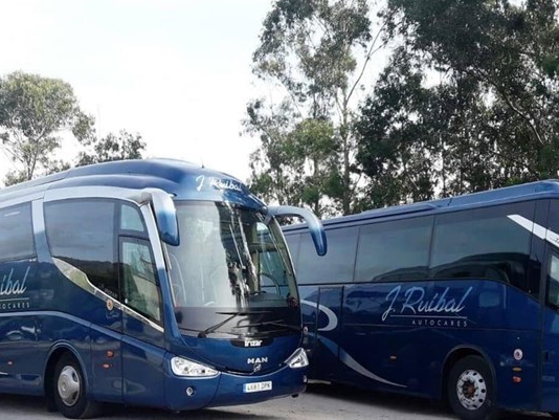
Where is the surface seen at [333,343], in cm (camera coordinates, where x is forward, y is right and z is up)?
(1559, 92, -226)

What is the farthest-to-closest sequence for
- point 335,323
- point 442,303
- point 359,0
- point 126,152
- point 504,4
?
1. point 126,152
2. point 359,0
3. point 504,4
4. point 335,323
5. point 442,303

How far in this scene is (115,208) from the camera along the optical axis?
11877 mm

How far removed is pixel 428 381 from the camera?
526 inches

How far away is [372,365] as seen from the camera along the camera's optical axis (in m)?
14.5

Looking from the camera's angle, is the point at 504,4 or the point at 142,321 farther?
the point at 504,4

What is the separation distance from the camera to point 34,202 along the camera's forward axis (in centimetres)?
1353

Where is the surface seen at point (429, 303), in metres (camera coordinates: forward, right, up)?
(13.36, 2.19, -1.36)

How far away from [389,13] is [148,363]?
24.1 meters

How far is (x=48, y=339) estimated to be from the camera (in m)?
12.8

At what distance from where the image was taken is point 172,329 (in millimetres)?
10895

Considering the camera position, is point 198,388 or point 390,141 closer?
point 198,388

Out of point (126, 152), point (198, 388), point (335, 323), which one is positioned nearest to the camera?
point (198, 388)

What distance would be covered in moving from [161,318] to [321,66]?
28.3 meters

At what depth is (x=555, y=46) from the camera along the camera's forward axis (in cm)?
2710

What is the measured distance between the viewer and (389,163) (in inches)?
1268

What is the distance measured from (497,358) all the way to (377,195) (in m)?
20.6

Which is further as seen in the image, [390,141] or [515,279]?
[390,141]

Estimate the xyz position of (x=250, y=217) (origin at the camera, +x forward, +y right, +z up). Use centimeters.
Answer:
(1215, -38, -10)

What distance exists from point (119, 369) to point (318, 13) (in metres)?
27.7

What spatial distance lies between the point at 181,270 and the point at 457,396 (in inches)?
176

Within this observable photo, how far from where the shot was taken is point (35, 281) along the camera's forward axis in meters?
13.2

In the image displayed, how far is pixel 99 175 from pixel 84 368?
2.61 m
